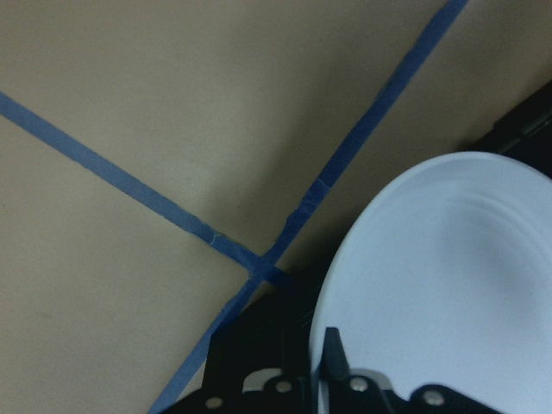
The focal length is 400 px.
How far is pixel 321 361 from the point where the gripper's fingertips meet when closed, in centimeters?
2.2

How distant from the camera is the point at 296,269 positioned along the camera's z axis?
21.5cm

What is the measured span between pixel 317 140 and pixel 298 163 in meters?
0.015

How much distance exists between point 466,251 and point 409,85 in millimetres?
88

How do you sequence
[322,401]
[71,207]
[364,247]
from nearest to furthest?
[322,401] < [364,247] < [71,207]

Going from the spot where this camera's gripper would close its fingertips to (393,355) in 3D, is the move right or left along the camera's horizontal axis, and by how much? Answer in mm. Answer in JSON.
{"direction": "right", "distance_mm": 44}

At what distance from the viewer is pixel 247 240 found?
8.27 inches

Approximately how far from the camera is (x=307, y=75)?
0.194m

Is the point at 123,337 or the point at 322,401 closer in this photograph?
the point at 322,401

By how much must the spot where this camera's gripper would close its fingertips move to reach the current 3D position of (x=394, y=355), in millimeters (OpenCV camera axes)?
(44, 14, 34)

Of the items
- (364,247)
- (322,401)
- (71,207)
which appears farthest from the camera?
(71,207)

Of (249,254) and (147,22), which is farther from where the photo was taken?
(249,254)

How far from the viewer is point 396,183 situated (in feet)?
0.562

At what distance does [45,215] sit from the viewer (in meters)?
0.200

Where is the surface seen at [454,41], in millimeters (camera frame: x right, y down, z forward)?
(86, -82, 196)

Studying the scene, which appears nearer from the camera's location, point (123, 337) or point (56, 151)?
point (56, 151)

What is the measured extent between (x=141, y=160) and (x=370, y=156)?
11.5 centimetres

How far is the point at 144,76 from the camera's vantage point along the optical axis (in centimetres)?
18.9

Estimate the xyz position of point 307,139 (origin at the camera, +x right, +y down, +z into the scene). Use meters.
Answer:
(0.015, -0.035, 0.200)

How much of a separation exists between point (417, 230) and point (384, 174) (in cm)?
3.5

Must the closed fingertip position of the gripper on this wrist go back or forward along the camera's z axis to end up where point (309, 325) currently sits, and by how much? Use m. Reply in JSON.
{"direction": "forward", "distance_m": 0.032}

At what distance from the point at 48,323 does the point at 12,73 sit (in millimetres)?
128

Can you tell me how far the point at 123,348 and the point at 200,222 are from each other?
3.34 inches

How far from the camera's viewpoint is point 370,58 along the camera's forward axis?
194mm

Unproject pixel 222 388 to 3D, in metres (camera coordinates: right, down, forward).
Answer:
(-0.016, 0.051, 0.113)

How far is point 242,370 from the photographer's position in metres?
0.220

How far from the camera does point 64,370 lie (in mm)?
222
